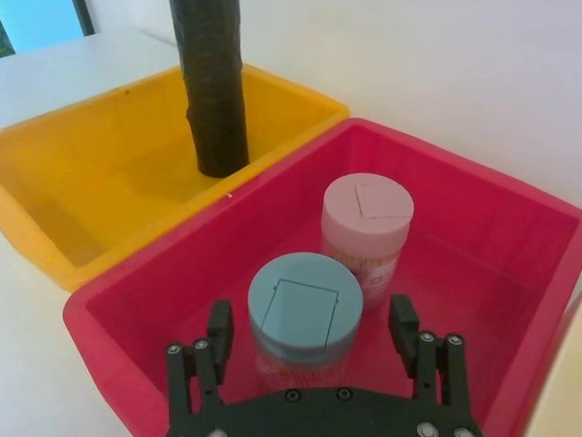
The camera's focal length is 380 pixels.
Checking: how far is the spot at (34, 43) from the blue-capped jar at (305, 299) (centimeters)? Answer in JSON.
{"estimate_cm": 132.8}
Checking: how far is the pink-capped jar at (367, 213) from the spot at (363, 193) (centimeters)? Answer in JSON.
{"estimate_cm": 1.5}
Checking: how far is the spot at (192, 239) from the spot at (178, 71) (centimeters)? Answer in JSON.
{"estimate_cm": 22.2}
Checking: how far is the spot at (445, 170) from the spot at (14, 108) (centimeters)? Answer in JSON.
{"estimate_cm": 48.3}
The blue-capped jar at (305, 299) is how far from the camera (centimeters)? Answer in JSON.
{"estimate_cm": 16.6}
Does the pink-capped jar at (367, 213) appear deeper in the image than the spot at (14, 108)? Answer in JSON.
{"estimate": false}
